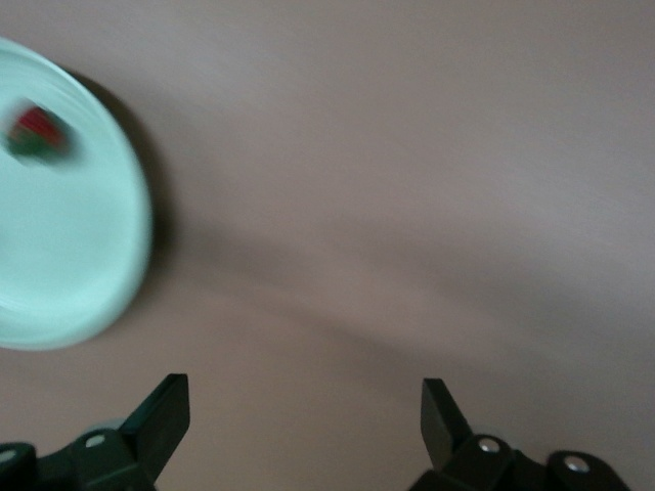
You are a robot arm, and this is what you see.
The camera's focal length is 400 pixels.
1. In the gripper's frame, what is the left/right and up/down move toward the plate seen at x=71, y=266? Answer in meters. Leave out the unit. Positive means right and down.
[-0.176, -0.040]
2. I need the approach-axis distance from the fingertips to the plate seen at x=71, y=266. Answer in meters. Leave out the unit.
0.121
